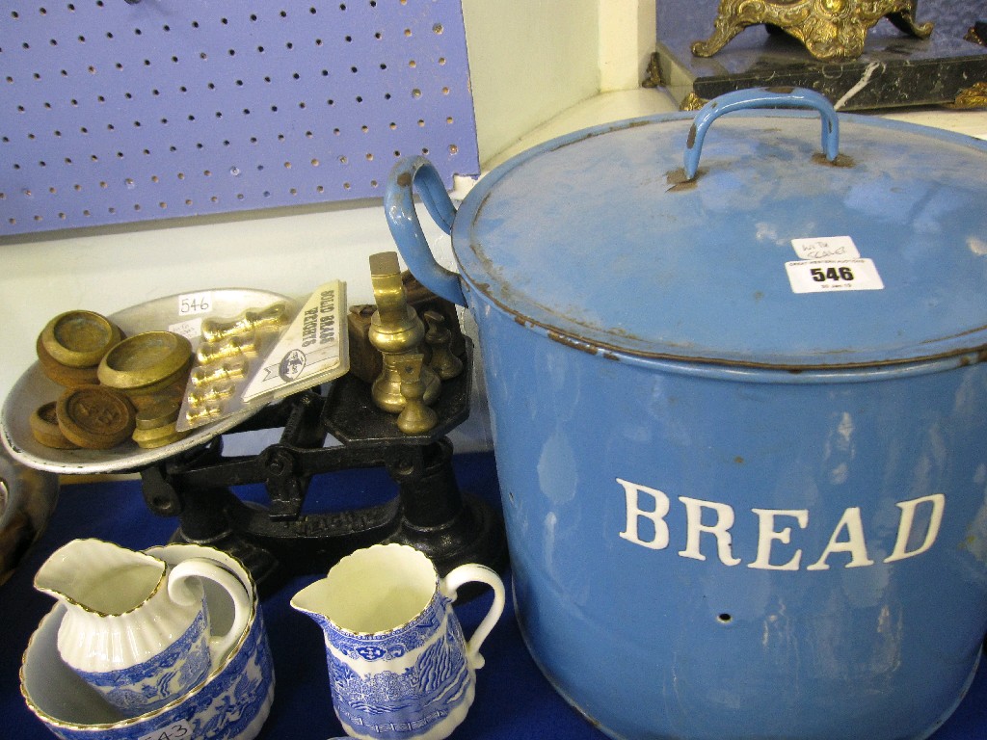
Depth check: which is nearer the camera, the fluted white jug @ (x=137, y=621) or the black lacquered base @ (x=348, y=519)?
The fluted white jug.

Is the breadth of the fluted white jug @ (x=137, y=621) smaller than 30 centimetres? (Y/N)
Y.

